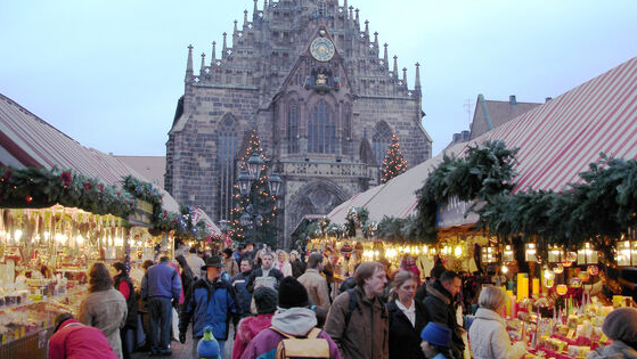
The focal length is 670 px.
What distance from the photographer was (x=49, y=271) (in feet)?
30.9

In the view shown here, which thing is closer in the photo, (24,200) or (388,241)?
(24,200)

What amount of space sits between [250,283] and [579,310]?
4.31 meters

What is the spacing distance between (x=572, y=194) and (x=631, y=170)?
2.22ft

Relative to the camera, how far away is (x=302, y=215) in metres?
39.7

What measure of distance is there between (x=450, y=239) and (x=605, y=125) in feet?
17.2

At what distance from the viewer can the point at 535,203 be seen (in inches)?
232

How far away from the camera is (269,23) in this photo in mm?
43894

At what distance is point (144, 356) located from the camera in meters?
10.4

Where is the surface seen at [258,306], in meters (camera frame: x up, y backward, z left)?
(-0.86, -4.54, 0.41)

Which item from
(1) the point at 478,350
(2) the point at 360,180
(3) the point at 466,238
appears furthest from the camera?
(2) the point at 360,180

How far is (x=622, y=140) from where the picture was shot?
6132 millimetres

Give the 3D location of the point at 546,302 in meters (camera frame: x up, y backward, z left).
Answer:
(-1.51, -8.19, -2.80)

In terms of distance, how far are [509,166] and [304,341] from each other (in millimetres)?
4466

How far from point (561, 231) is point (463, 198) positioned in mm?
2362

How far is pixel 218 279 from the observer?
7.79 m

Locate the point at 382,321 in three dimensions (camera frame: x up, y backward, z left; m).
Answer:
(-1.05, -4.90, -0.47)

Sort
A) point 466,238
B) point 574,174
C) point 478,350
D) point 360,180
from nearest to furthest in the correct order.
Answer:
point 478,350, point 574,174, point 466,238, point 360,180

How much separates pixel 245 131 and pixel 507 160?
117 ft

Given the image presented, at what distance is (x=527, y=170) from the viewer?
7.36 metres

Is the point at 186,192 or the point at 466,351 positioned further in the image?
the point at 186,192

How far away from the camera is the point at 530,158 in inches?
302

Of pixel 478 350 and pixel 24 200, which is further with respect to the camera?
pixel 24 200
